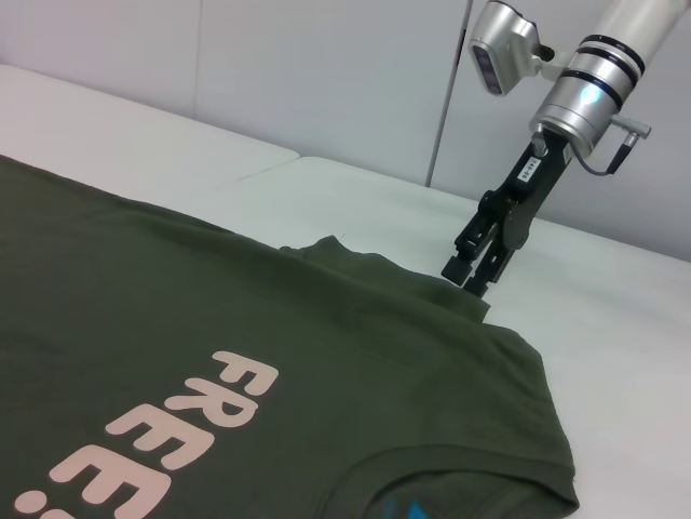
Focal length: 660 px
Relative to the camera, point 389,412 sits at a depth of 40 cm.
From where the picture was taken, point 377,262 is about 59 cm away.
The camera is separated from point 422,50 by 81 cm.
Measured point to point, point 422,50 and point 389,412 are 55 cm apart.
